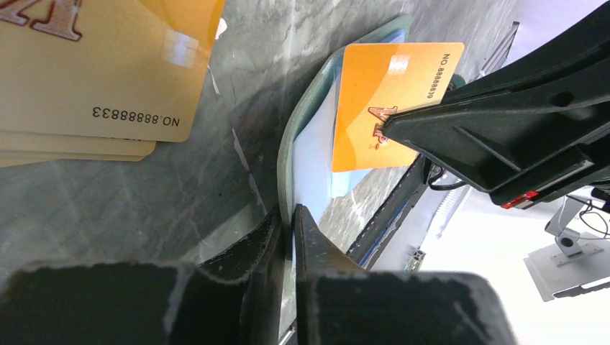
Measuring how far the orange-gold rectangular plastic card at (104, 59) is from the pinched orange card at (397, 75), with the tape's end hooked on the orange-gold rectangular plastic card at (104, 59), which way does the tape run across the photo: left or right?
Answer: right
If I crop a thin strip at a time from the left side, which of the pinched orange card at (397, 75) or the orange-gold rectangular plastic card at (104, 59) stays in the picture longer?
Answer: the pinched orange card
